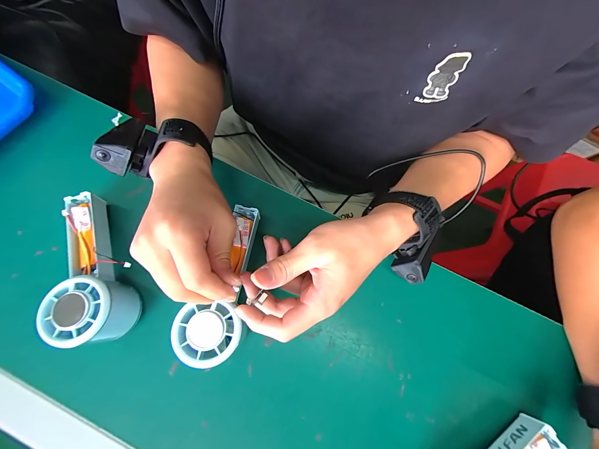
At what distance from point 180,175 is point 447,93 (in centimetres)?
22.7

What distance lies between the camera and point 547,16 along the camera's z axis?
0.154m

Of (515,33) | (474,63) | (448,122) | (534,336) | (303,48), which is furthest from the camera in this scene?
(534,336)

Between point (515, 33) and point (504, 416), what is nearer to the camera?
point (515, 33)

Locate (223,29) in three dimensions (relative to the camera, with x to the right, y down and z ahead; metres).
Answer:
(-0.070, -0.180, 0.241)

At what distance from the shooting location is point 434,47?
7.04 inches

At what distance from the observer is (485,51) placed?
17.6cm

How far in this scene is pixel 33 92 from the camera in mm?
307

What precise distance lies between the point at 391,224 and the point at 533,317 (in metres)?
0.220

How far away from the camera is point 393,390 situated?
26.7 centimetres

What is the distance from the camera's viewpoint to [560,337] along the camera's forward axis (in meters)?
0.286

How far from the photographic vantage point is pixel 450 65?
0.620 ft

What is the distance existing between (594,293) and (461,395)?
0.164 metres

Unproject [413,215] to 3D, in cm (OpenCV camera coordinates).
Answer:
(10.3, -0.8, 23.4)

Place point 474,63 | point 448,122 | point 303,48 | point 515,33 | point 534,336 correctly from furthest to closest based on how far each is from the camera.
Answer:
point 534,336, point 448,122, point 303,48, point 474,63, point 515,33

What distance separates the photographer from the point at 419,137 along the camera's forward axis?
271 millimetres

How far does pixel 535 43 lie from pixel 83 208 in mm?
400

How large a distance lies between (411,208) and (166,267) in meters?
0.207

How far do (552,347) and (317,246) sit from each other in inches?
11.69

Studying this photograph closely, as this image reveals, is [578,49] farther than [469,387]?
No

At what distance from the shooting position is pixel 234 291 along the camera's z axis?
8.28 inches

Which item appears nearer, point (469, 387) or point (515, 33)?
point (515, 33)

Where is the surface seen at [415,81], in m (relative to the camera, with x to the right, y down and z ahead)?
(0.091, -0.113, 0.206)
